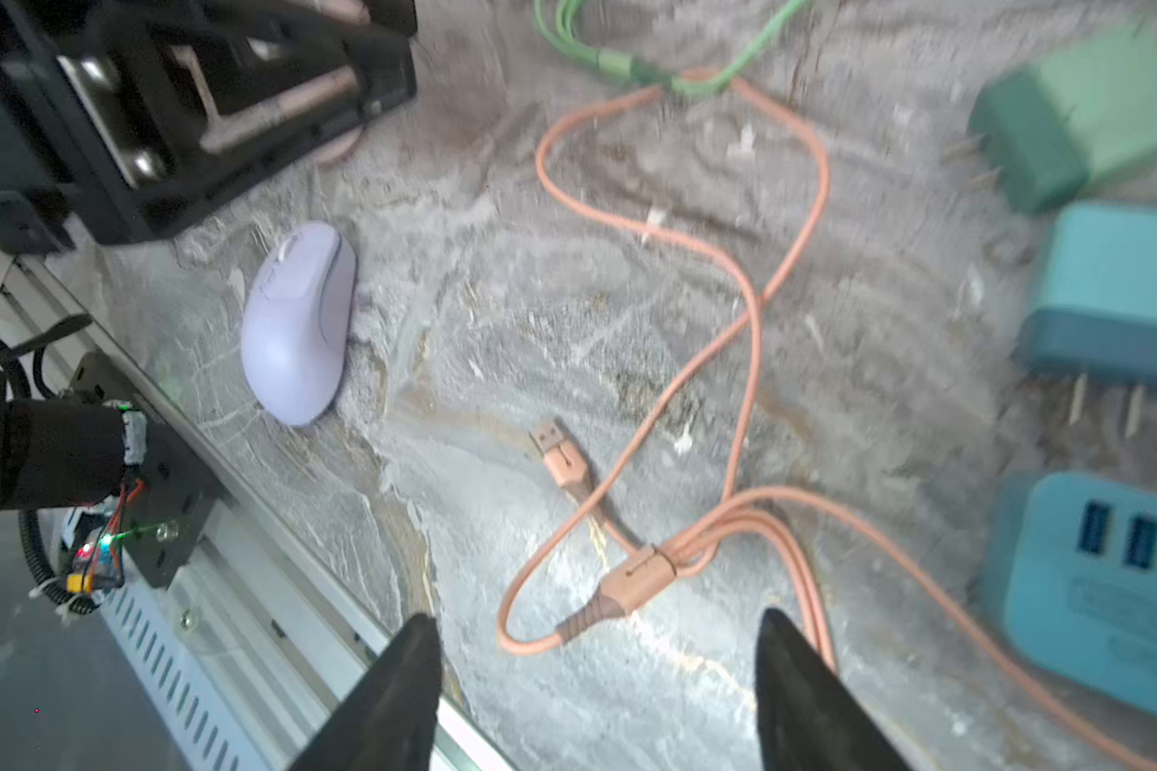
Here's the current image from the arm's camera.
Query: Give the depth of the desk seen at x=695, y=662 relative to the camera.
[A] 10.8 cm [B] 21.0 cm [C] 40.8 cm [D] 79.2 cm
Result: B
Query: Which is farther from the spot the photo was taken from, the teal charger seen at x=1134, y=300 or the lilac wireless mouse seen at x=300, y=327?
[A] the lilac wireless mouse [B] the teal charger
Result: A
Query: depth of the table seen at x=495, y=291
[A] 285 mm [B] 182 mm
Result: A
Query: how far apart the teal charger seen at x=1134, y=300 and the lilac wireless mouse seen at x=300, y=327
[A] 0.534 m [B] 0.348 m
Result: B
